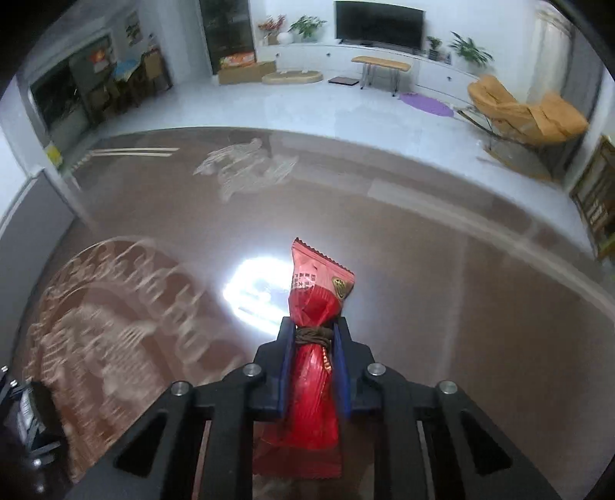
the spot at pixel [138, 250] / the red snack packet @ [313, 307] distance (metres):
0.163
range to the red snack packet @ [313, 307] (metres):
0.106
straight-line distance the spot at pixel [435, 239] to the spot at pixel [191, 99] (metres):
3.199
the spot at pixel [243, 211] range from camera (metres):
0.177
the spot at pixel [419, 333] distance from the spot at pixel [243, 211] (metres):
0.151
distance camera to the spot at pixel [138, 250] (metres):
0.164
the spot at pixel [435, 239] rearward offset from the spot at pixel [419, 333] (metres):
0.034
